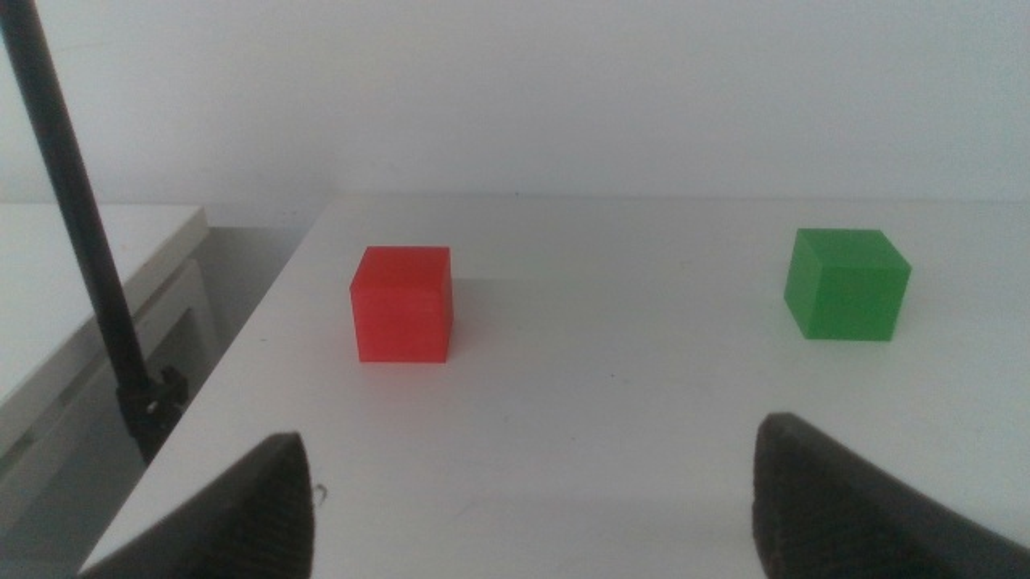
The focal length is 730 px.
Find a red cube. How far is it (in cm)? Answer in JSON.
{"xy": [403, 303], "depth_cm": 40.2}
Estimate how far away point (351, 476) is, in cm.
34.4
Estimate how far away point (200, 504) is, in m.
0.09
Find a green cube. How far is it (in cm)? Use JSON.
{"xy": [847, 282], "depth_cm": 42.0}
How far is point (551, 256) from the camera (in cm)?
54.3
